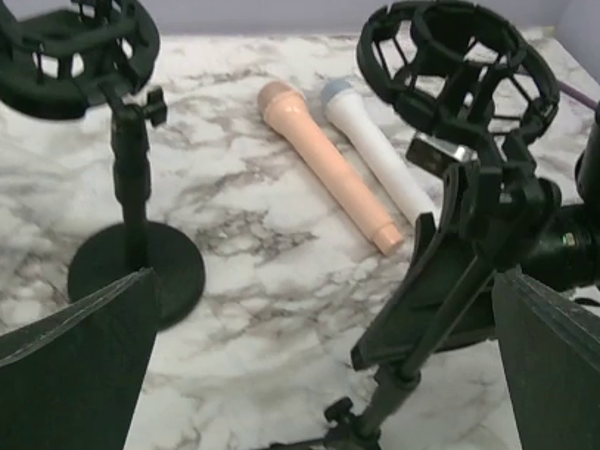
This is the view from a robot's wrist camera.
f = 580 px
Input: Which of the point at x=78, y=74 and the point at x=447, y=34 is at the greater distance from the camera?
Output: The point at x=78, y=74.
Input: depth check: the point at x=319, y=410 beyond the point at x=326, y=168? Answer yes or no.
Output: No.
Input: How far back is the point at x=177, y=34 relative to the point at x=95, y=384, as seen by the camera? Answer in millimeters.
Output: 615 millimeters.
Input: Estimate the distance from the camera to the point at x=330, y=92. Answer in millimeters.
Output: 653 millimeters.
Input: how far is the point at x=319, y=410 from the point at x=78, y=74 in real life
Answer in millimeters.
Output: 295 millimeters.
